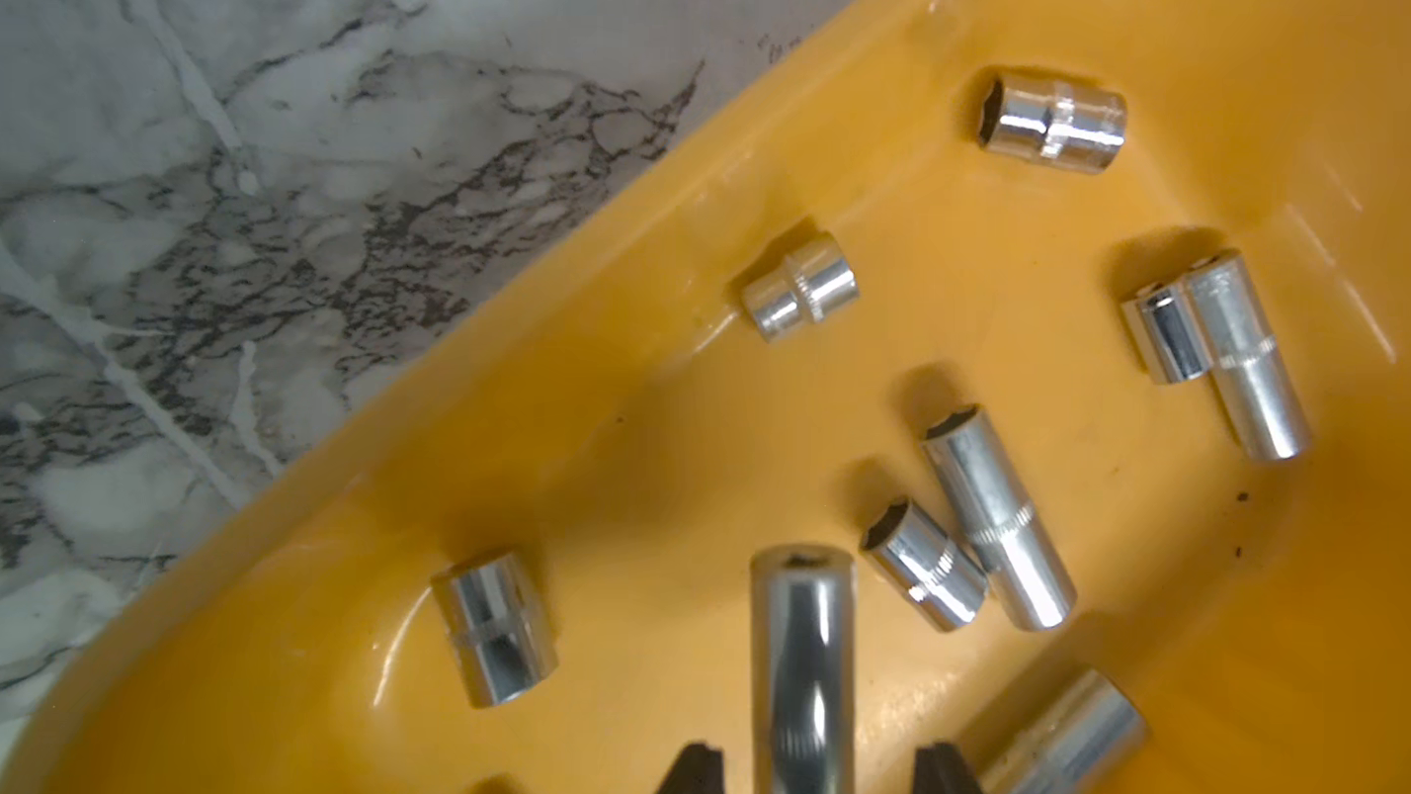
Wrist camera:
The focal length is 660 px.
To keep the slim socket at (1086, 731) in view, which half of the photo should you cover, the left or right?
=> Left.
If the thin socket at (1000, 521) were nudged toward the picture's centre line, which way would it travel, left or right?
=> Left.
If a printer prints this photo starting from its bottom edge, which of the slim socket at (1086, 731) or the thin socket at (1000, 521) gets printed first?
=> The slim socket.
